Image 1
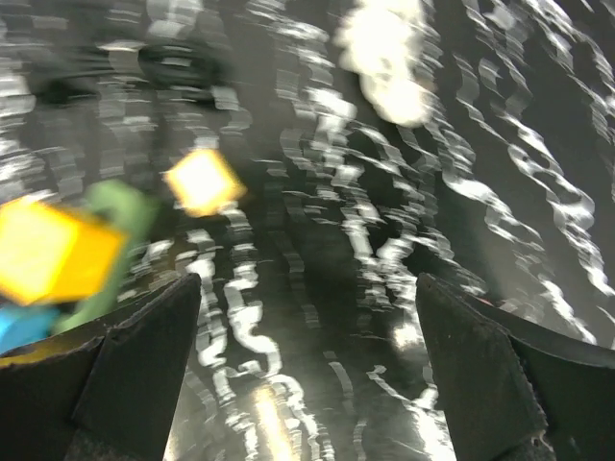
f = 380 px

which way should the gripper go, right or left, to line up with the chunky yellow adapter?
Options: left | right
left
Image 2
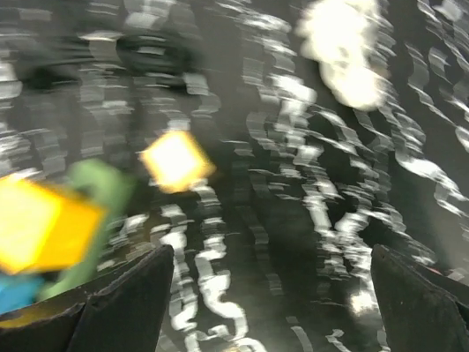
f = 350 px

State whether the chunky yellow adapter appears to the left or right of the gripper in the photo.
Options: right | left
left
